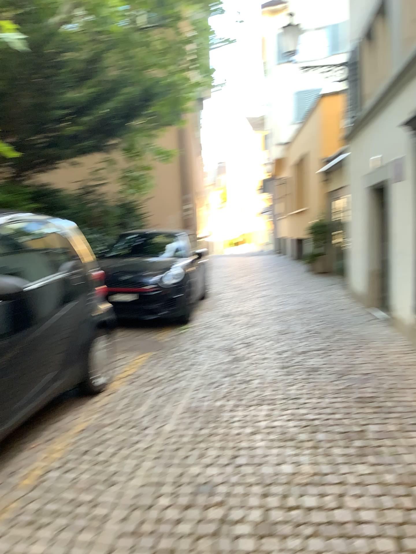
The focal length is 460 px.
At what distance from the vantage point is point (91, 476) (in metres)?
2.62

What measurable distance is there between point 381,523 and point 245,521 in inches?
23.9

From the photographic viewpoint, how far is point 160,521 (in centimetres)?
217

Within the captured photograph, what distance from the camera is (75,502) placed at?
2363mm

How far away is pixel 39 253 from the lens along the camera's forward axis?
11.9ft

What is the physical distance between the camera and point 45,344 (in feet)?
10.2

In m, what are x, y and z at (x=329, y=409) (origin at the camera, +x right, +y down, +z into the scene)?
(0.88, 1.00, 3.34)

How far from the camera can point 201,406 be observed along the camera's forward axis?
3562 millimetres

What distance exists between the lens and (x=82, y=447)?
117 inches

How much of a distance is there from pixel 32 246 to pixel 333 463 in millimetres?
2647

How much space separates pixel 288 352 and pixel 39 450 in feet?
9.13

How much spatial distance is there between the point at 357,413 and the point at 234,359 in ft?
5.80

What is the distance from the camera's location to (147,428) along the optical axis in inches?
127

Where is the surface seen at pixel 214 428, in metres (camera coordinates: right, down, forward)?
(0.05, 1.08, 3.15)

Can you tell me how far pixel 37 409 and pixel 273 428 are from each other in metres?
1.69

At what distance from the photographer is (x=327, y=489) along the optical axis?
7.61 ft

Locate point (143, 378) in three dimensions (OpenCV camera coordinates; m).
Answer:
(-0.60, 1.01, 4.32)
